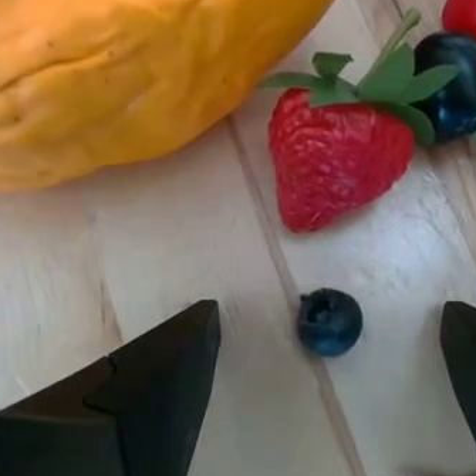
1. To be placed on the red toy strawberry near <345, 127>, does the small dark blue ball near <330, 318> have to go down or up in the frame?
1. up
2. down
1.
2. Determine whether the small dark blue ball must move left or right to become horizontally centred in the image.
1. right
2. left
2.
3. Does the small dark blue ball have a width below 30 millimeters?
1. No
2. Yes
2.
